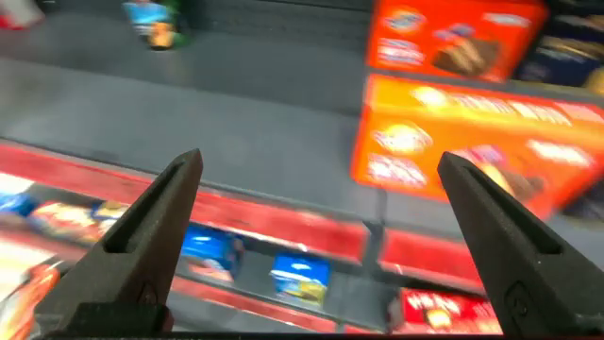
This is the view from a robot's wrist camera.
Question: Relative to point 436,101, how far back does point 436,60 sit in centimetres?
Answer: 17.3 cm

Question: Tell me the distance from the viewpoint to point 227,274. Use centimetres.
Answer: 59.3 cm

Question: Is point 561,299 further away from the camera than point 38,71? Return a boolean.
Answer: false

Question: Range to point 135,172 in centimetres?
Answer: 33.5 cm

